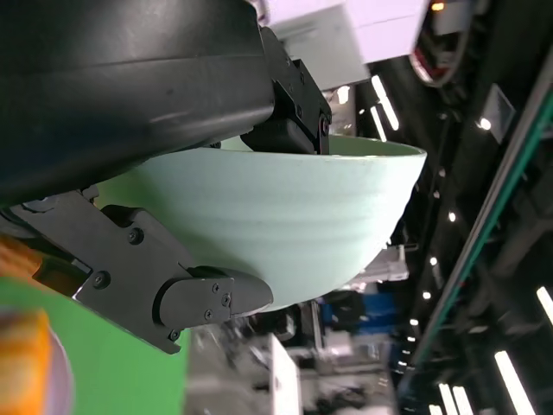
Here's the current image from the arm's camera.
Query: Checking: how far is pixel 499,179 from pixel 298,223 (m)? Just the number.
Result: 4.40
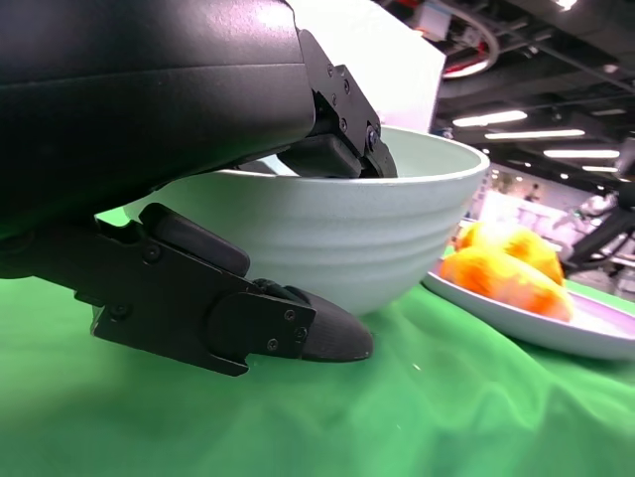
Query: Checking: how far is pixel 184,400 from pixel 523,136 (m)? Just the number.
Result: 7.38
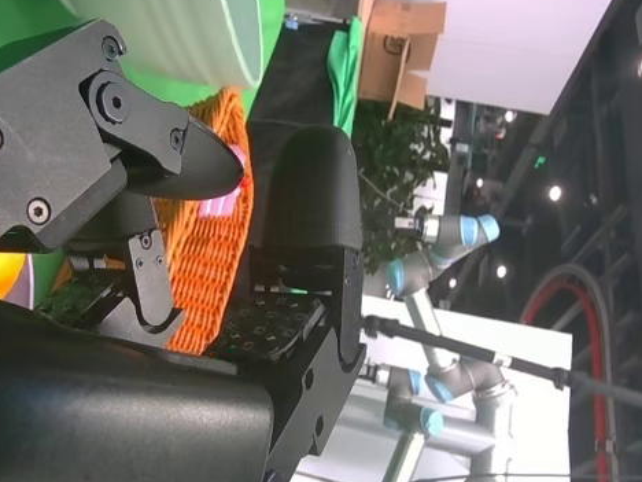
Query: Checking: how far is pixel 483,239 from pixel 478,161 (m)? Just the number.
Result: 5.43
